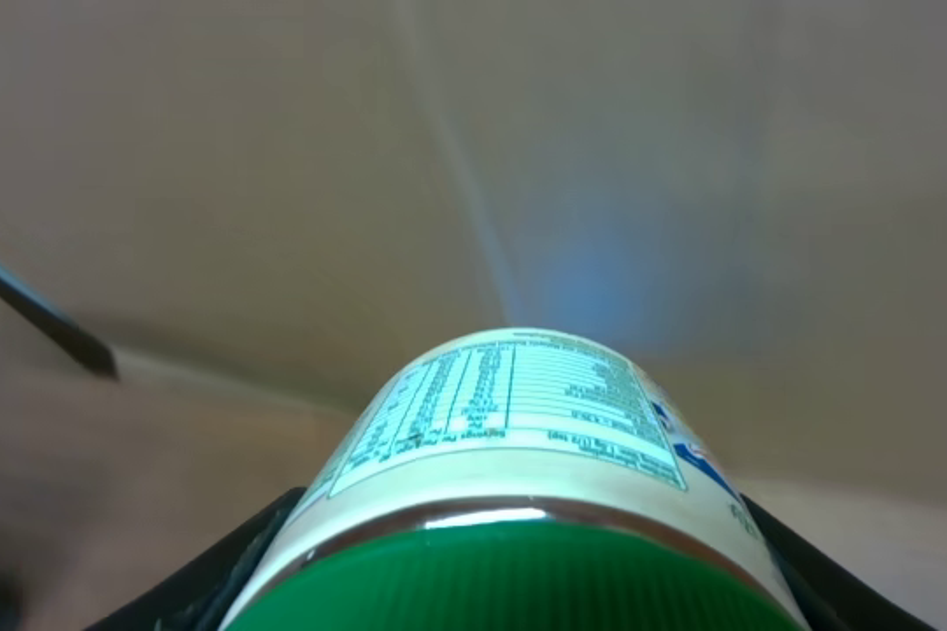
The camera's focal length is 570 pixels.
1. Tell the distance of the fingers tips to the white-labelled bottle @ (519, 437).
3.0cm
